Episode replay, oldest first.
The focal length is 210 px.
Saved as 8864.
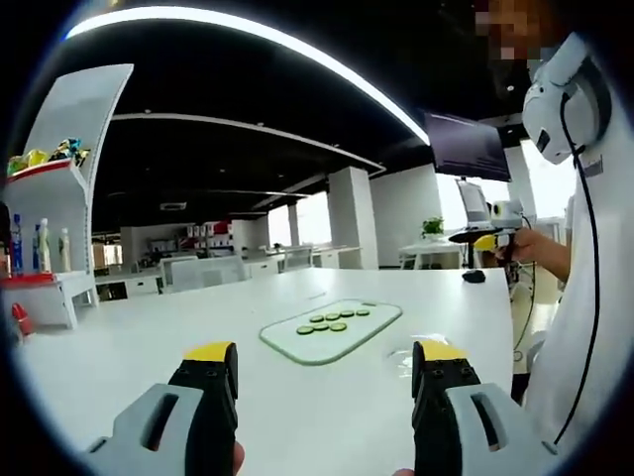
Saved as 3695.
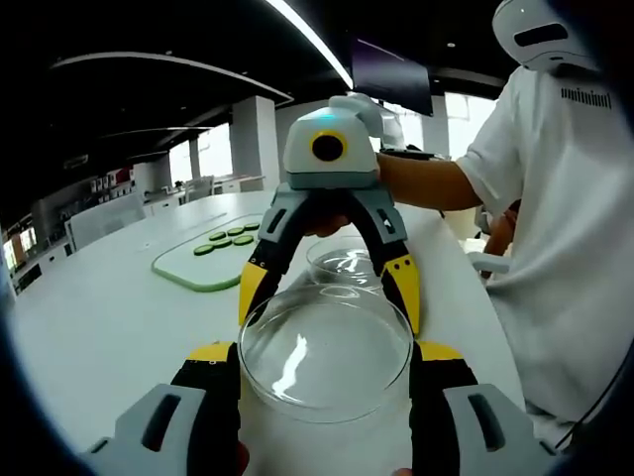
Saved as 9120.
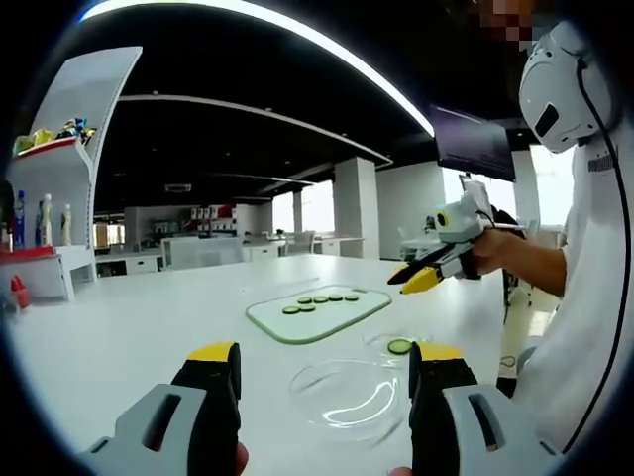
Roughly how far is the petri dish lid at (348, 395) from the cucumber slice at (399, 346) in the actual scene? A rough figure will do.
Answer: about 109mm
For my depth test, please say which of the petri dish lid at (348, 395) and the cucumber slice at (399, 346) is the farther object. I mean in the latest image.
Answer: the cucumber slice
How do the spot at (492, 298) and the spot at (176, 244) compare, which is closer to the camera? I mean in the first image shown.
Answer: the spot at (492, 298)
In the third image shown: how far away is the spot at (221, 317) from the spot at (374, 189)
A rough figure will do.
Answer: about 5010mm
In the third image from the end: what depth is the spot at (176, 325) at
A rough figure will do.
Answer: about 418mm
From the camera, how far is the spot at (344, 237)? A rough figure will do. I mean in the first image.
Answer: about 4968mm
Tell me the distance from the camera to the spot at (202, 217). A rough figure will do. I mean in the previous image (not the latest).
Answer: about 565mm
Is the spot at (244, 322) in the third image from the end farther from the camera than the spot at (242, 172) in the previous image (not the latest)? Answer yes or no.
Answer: no
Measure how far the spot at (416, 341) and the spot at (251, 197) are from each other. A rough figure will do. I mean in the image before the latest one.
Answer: about 859mm
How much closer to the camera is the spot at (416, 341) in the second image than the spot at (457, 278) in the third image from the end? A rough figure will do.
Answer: 531mm
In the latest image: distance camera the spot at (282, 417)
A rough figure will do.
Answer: about 137mm
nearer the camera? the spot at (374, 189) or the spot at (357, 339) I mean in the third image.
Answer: the spot at (357, 339)
